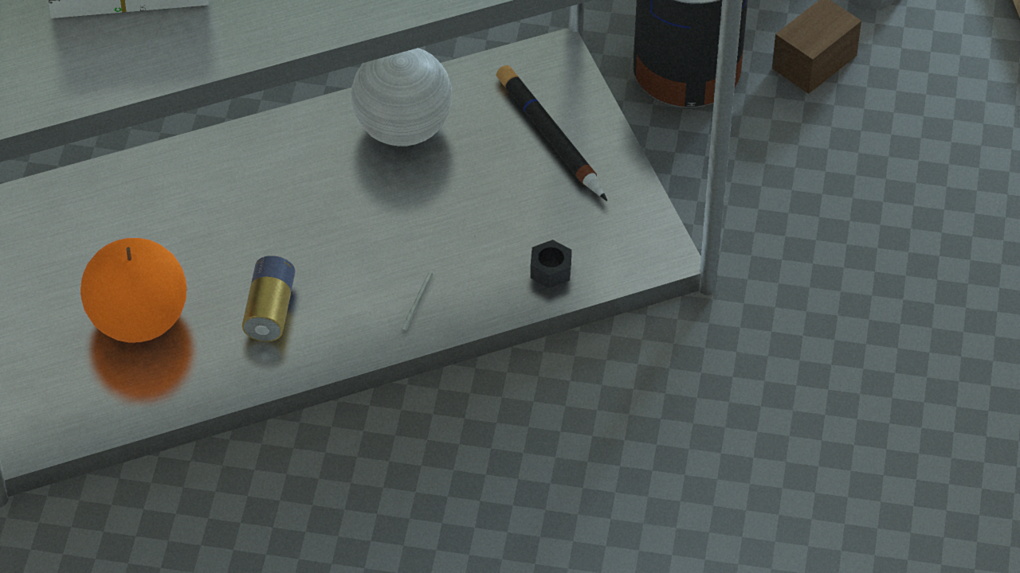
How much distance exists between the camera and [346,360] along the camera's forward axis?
2.028 meters

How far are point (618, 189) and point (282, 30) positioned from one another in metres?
0.388

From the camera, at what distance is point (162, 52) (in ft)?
5.855

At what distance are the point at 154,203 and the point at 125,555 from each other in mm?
266

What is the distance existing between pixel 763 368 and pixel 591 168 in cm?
18.2

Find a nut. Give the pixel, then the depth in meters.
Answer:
(551,255), 2.077 meters

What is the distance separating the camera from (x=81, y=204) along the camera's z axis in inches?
83.02

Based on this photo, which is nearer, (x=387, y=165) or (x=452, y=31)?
(x=452, y=31)

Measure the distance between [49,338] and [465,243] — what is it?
27.4 cm

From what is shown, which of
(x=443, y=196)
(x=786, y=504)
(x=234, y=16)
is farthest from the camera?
(x=443, y=196)

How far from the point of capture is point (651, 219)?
2.104m

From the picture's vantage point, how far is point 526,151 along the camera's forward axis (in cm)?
214.0

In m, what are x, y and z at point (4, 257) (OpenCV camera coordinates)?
(-0.326, -0.019, 2.080)

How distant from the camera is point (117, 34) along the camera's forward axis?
5.883 ft

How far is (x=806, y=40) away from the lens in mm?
2183

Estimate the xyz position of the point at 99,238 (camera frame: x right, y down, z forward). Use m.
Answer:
(-0.266, -0.031, 2.090)

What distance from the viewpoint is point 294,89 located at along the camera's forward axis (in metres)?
2.198
